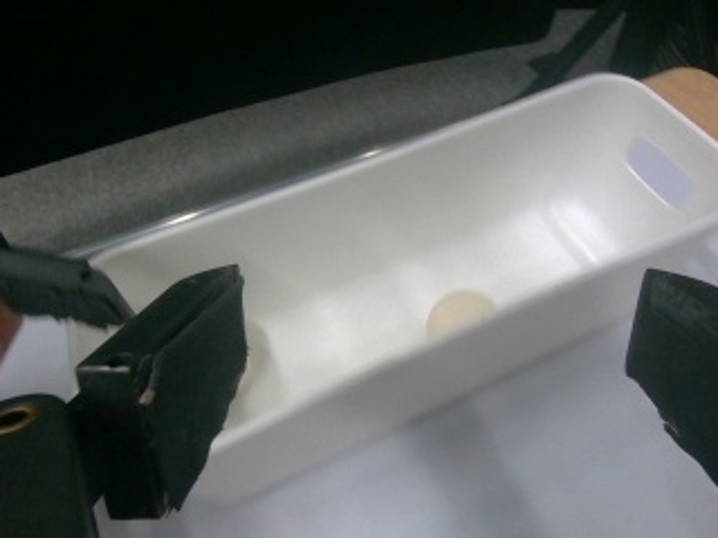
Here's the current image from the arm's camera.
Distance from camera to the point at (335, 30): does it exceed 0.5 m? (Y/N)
Y

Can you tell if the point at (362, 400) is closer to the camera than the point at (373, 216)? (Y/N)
Y

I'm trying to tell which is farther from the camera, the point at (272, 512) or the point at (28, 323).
The point at (28, 323)

